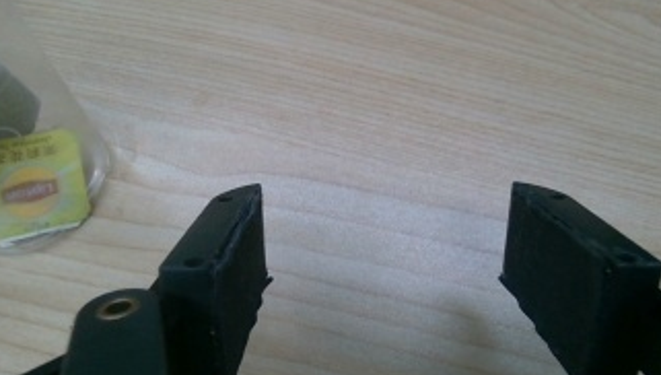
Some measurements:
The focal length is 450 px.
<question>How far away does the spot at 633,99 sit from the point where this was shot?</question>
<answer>5.9 in from the camera.</answer>
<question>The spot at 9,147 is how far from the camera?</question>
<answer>It's 5.3 in away.</answer>
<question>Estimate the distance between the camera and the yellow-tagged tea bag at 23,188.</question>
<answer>Somewhere near 5.2 in.</answer>
